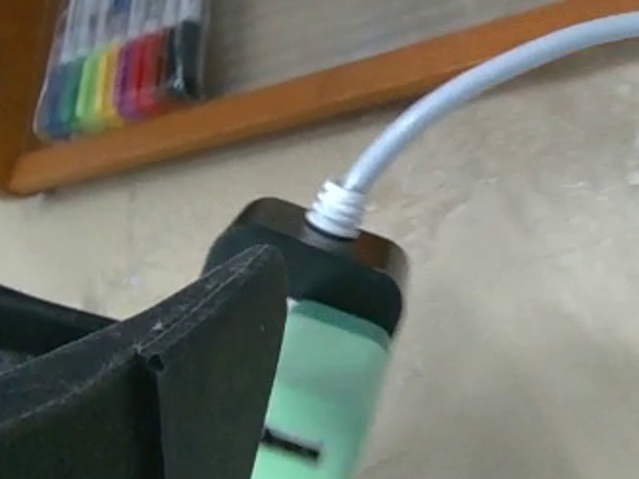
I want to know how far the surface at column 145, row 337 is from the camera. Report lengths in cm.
10.8cm
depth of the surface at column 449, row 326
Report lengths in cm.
33.7cm
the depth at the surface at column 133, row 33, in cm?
45.1cm
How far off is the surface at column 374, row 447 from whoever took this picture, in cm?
34.8cm
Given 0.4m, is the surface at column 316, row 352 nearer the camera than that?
yes
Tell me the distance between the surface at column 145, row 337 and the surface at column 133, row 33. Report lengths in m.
0.370m
